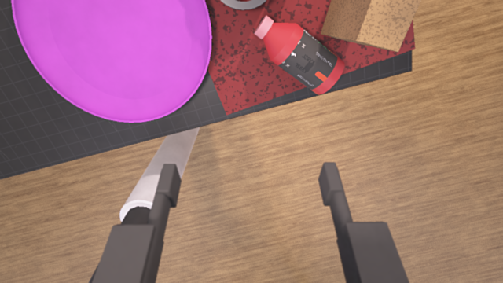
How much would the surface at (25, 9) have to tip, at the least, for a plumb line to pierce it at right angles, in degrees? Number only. 39
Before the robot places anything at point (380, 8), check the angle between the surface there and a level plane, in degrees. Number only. 0
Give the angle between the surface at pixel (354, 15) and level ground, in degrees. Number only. 90
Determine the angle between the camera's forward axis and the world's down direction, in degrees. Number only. 25
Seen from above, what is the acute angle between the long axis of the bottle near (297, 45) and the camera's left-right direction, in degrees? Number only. 35
